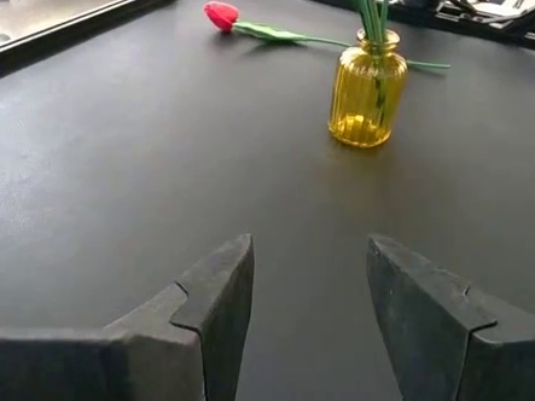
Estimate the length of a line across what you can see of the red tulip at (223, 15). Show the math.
True span ~ 4.8 cm
Endpoints: (204, 4), (235, 22)
Apparent span = sqrt((235 - 204)**2 + (22 - 4)**2) = 36 px
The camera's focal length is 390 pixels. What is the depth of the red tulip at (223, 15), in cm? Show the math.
Depth = focal length * true span / apparent span = 390 * 4.8 / 36 = 52.0 cm
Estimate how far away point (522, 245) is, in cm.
29.2
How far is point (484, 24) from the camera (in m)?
0.556
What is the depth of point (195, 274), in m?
0.078
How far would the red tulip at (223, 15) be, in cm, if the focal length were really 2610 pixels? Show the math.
Depth = focal length * true span / apparent span = 2610 * 4.8 / 36 = 348.0 cm
